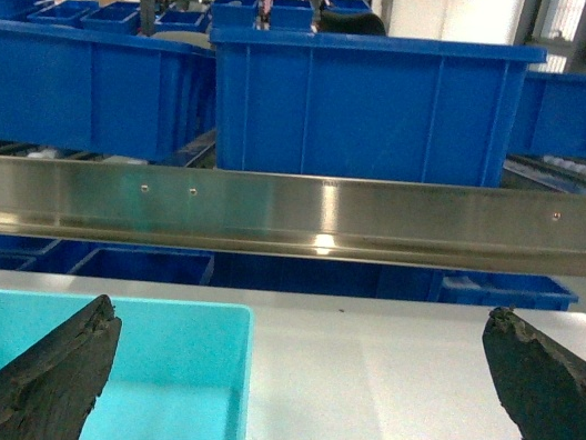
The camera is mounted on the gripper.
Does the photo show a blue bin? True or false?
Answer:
true
